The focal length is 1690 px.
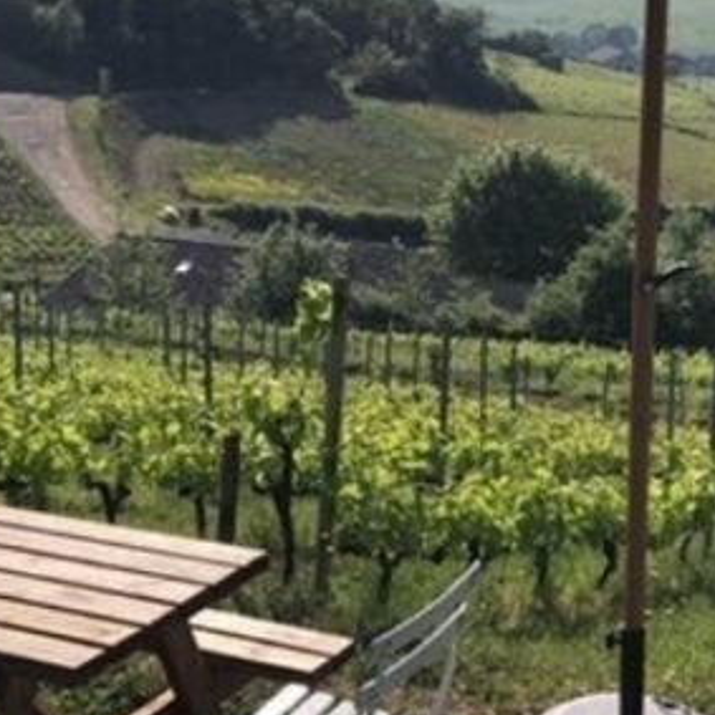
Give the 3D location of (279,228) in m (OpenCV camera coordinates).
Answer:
(-2.21, -3.64, 47.63)

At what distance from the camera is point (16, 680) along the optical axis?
3.00 m

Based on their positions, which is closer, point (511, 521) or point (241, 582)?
point (241, 582)

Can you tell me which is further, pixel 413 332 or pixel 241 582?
pixel 413 332

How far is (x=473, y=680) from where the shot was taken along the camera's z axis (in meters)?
4.46

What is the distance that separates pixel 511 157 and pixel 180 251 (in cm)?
1074

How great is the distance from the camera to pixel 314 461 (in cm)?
749

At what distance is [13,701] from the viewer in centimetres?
302

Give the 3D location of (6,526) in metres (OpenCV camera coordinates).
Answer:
(-0.76, 0.37, 3.63)

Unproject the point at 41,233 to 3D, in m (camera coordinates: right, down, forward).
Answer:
(-9.85, -3.86, 52.20)

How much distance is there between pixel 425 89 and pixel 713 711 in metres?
71.1

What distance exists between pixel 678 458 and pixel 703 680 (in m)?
5.51

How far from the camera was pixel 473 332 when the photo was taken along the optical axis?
41762mm

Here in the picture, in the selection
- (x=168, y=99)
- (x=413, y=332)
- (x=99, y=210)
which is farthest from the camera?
(x=168, y=99)

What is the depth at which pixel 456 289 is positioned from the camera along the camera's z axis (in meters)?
49.5

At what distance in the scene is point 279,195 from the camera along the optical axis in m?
59.0

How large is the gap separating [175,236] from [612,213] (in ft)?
44.5

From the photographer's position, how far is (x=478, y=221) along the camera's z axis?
172 feet

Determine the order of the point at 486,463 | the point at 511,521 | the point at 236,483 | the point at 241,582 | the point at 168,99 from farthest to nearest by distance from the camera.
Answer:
the point at 168,99 > the point at 486,463 > the point at 511,521 > the point at 236,483 > the point at 241,582

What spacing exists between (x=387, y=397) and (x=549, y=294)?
2905 centimetres

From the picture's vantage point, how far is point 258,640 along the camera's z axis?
380 cm

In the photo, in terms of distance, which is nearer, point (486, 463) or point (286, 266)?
point (486, 463)

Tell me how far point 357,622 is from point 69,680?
233 centimetres
